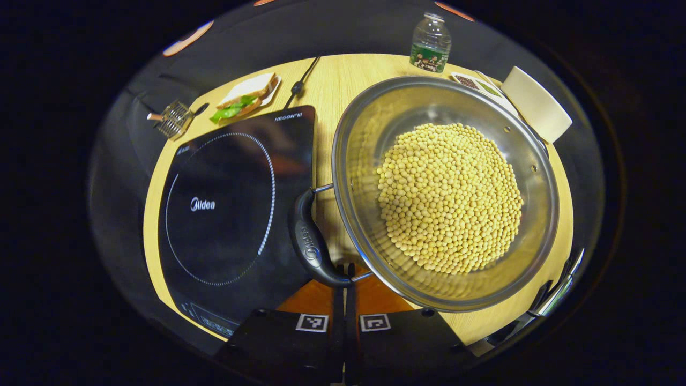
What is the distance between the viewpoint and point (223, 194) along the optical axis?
138mm

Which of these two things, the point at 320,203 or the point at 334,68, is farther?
the point at 334,68

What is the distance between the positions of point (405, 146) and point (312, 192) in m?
0.112

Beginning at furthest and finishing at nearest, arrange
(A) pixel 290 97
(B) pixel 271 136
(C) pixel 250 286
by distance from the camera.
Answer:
(A) pixel 290 97 > (B) pixel 271 136 > (C) pixel 250 286

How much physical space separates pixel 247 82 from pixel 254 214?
32.1 cm

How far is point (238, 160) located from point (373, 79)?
0.905 feet

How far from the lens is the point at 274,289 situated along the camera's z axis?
0.106 metres

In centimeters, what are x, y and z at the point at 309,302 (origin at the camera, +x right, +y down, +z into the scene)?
(-1.9, 7.0, 7.8)

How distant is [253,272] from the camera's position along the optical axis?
11.2cm

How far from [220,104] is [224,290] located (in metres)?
0.324

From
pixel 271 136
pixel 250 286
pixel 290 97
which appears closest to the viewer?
pixel 250 286

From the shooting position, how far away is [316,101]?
0.227 m

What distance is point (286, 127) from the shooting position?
0.155 m

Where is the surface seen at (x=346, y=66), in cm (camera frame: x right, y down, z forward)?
(0.8, -31.7, 26.8)

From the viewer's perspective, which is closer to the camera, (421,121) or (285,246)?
(285,246)

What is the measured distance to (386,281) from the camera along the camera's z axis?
0.082 metres

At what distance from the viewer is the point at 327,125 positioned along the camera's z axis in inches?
8.07

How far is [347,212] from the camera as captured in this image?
9.7cm

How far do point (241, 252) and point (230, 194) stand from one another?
63 mm

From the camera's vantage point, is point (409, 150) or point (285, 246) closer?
point (285, 246)

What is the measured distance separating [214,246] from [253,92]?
0.888ft

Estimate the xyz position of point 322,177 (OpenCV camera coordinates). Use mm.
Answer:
(-21, -21, 176)

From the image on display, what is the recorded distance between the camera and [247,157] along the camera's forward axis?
149mm
